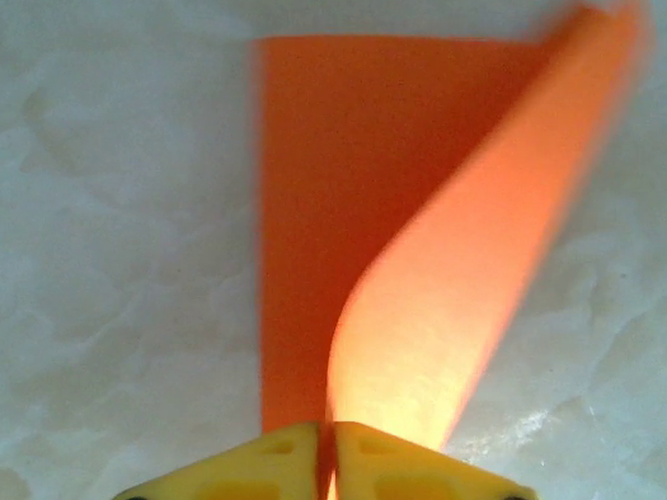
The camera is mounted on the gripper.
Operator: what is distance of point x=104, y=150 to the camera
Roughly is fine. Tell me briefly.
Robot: Point x=104, y=150 sits 12 centimetres from the camera.
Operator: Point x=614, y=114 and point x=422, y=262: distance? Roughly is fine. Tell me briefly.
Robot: The distance separating point x=614, y=114 and point x=422, y=262 is roughly 5 centimetres.
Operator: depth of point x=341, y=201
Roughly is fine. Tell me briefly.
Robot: The distance between the lens and point x=341, y=201 is 12 centimetres.
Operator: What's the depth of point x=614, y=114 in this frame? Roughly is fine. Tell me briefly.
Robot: The distance between the lens and point x=614, y=114 is 11 centimetres.
